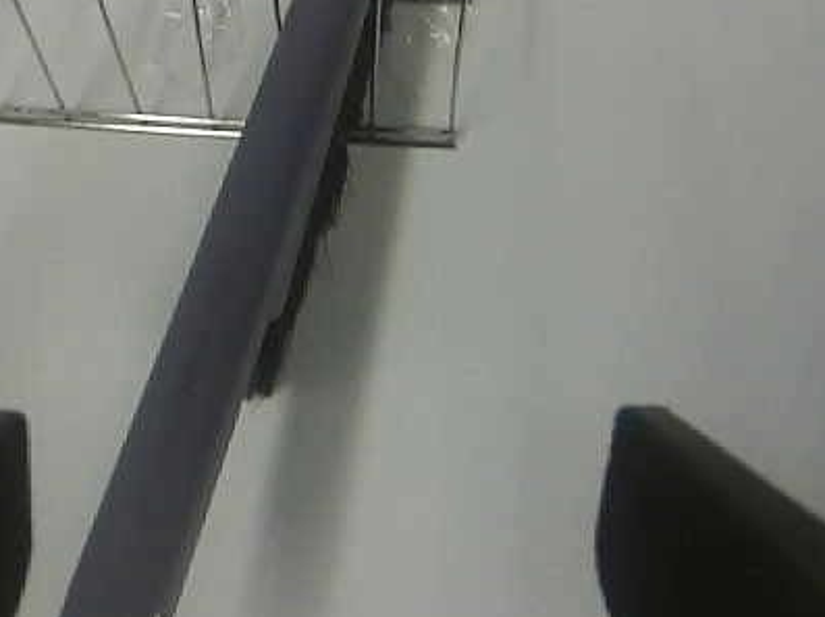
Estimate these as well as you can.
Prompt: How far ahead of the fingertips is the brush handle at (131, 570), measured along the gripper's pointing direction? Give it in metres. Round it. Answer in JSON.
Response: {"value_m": 0.13}

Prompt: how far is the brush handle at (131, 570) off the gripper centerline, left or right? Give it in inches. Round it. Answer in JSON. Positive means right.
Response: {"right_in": -2}

